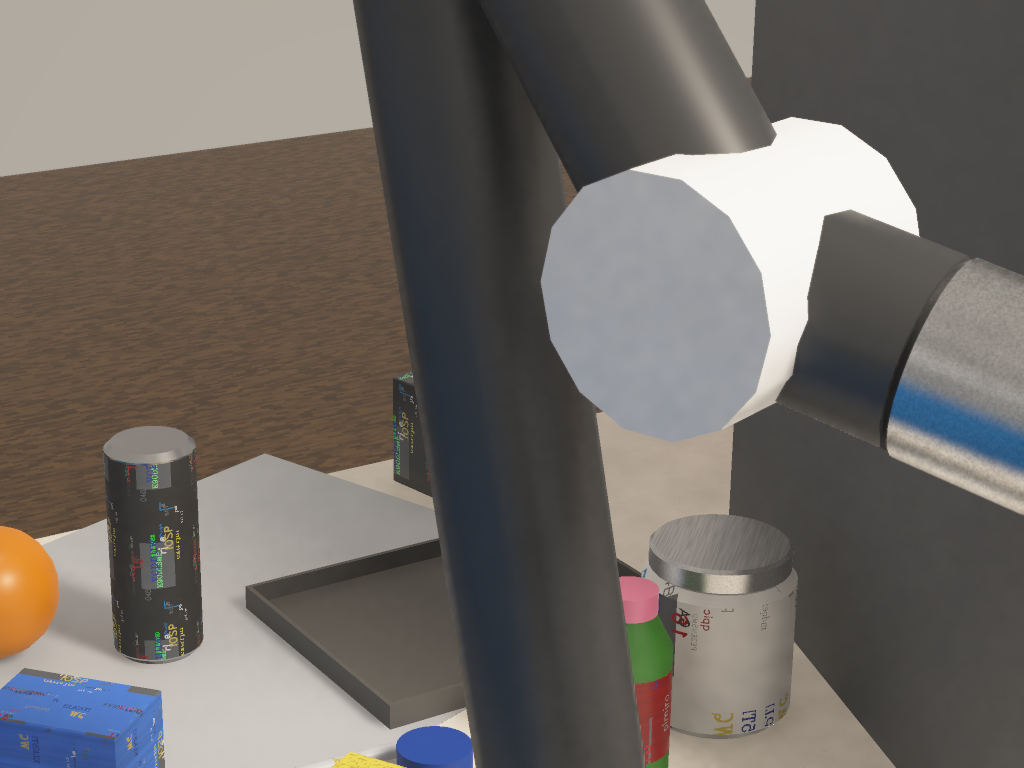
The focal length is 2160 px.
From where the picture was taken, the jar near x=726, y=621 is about 1172 mm away.
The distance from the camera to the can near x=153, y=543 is 1247 mm.
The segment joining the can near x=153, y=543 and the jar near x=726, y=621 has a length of 334 mm.
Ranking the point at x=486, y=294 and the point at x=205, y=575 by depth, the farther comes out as the point at x=205, y=575.
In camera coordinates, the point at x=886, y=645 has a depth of 1177 mm.
